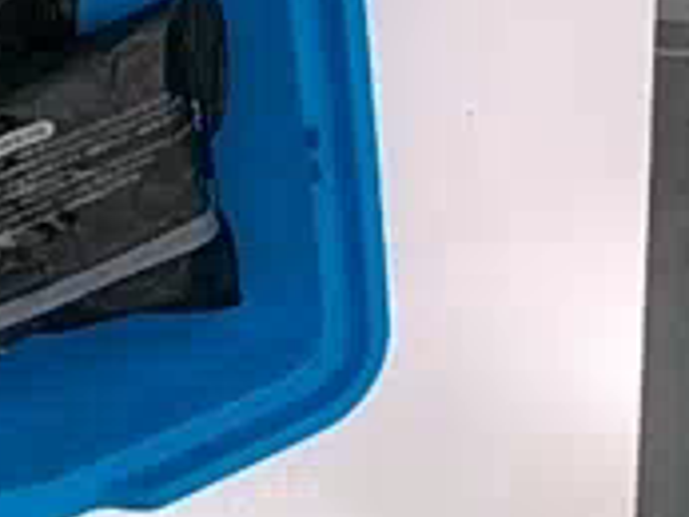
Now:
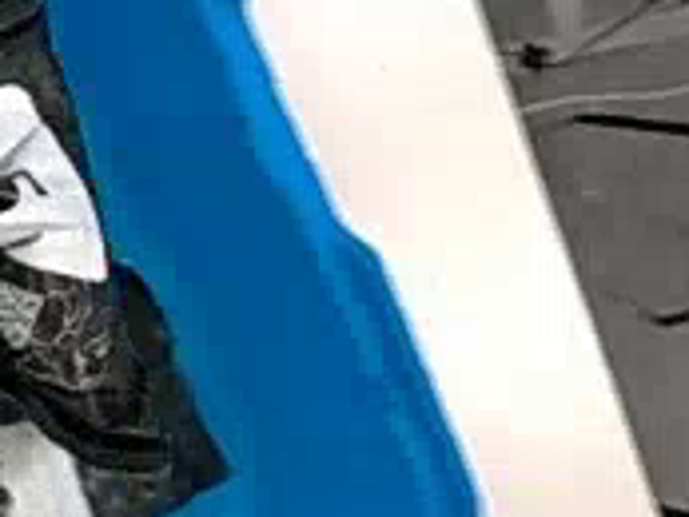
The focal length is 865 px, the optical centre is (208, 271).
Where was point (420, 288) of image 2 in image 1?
[444, 115]
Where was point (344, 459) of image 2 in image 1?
[241, 241]
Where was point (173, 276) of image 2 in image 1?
out of view
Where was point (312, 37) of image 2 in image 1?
out of view
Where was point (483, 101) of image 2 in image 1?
out of view
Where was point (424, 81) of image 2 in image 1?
out of view
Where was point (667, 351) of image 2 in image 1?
out of view
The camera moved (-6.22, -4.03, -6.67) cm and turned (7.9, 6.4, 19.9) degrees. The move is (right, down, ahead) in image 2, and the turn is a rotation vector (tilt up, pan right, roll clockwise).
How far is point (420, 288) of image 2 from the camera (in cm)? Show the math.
Match in image 1: (444, 115)
Lens distortion: small
Without the rotation = (444, 115) rotated by (-7.9, -6.4, -19.9) degrees = (297, 184)
Disparity in x = 297 − 420 = -123 px
Pixels from centre = 297 − 208 = 89 px
Depth = (focal length × move right − pixels from centre × move ahead) / disparity = (865 × (-6.22) − 89 × (-6.67)) / (-123) = (-5380.3 − (-593.63)) / (-123) = -4786.67 / (-123) = 38.9 cm
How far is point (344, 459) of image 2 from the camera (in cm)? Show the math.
Match in image 1: (241, 241)
Lens distortion: small
Without the rotation = (241, 241) rotated by (-7.9, -6.4, -19.9) degrees = (154, 366)
Disparity in x = 154 − 344 = -190 px
Pixels from centre = 154 − 208 = -54 px
Depth = (focal length × move right − pixels from centre × move ahead) / disparity = (865 × (-6.22) − (-54) × (-6.67)) / (-190) = (-5380.3 − 360.18) / (-190) = -5740.48 / (-190) = 30.2 cm
